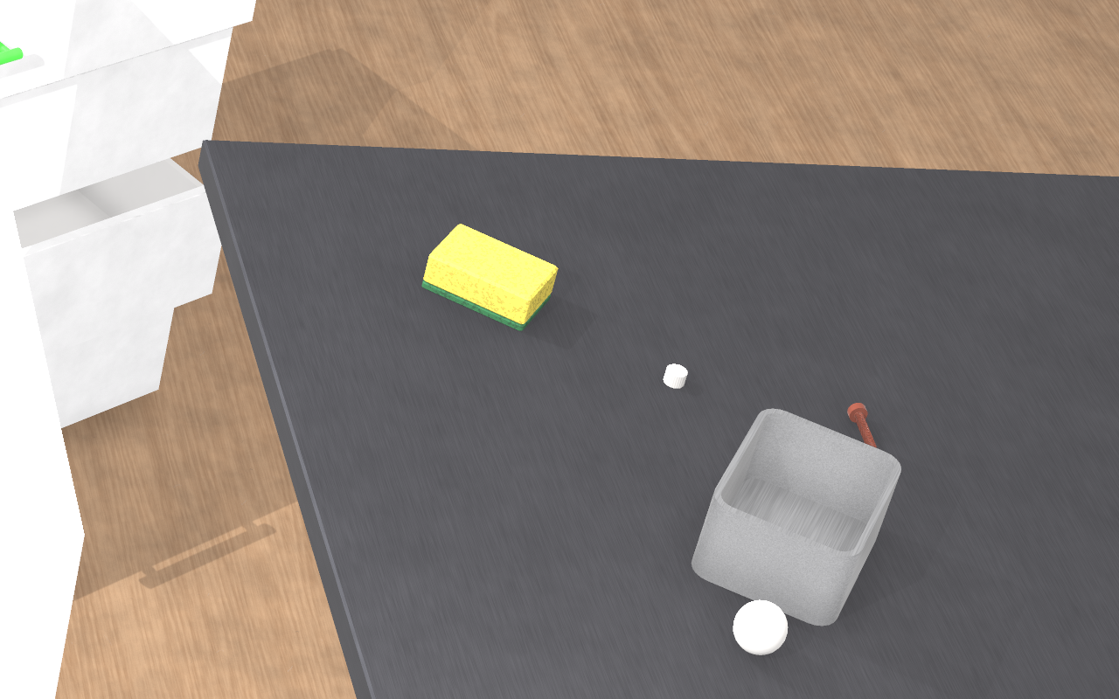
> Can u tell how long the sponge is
10 centimetres
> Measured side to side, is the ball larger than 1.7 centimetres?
yep
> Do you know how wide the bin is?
12 centimetres
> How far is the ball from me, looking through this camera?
235 centimetres
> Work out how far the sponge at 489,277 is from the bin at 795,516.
32 centimetres
